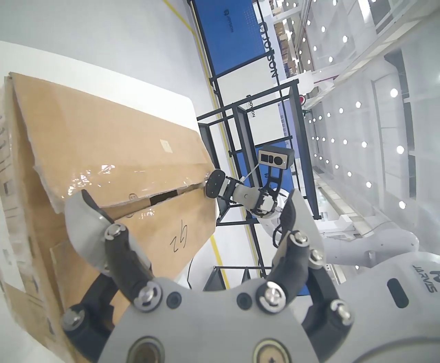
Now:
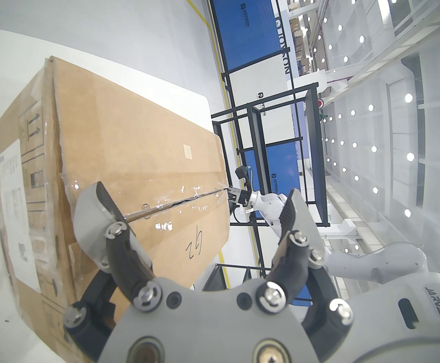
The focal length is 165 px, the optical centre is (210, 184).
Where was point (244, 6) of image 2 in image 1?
[227, 12]
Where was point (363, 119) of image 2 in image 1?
[351, 116]
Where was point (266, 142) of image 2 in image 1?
[255, 142]
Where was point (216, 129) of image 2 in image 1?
[204, 131]
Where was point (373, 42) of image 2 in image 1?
[355, 41]
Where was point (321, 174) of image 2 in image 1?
[309, 169]
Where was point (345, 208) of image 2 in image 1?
[341, 204]
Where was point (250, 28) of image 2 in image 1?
[235, 33]
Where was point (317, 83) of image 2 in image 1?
[297, 80]
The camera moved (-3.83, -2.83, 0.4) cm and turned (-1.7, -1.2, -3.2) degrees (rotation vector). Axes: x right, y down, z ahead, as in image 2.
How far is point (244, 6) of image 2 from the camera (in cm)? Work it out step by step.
Same point in image 1: (227, 12)
Lens distortion: too large to triangulate
Estimated depth ≈ 244.5 cm
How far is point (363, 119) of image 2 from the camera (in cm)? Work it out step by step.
Same point in image 1: (351, 116)
Lens distortion: too large to triangulate
Estimated depth ≈ 386.2 cm
